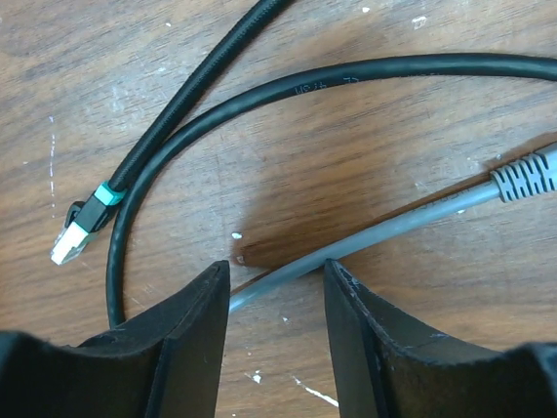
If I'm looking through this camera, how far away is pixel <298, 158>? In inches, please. 5.4 inches.
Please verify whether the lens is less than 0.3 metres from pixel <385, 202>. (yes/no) Yes.
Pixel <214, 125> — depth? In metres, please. 0.138 metres.
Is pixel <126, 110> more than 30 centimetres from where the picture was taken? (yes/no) No.
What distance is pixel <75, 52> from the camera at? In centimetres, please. 14.0 centimetres.
